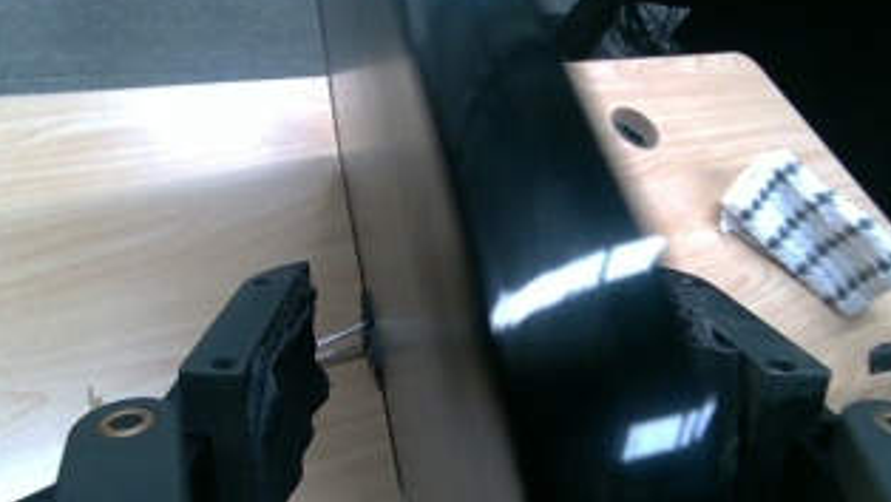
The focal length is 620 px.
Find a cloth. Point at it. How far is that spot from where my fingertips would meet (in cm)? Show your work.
Where the fingertips would meet: pixel (463, 311), depth ≈ 11.2 cm
Cloth: pixel (818, 231), depth ≈ 49.9 cm
Ahead = object depth − fingertip depth = 49.9 − 11.2 = 38.7 cm
Right of the fingertips ≈ 32.4 cm
Down from the fingertips ≈ -5.9 cm
Straight-line distance = √(ahead² + right² + down²) = √(38.7² + 32.4² + (-5.9)²) = 50.8 cm
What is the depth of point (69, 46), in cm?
119.1
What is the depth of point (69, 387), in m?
0.296
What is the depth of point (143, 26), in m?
1.279
